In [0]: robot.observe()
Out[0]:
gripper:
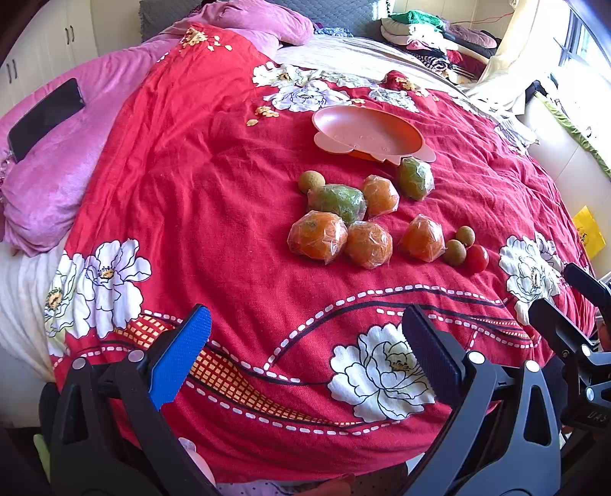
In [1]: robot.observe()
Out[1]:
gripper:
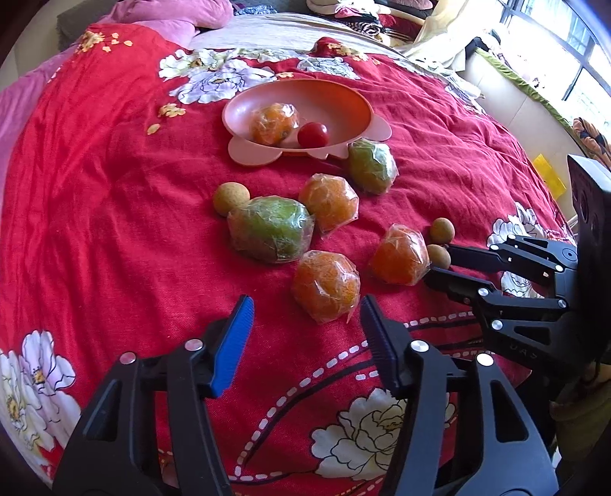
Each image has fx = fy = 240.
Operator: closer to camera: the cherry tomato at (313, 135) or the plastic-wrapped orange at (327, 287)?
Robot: The plastic-wrapped orange.
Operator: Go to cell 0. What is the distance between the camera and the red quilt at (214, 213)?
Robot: About 206 millimetres.
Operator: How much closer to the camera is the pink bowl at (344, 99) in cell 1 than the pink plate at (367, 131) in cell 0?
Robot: 71 millimetres.
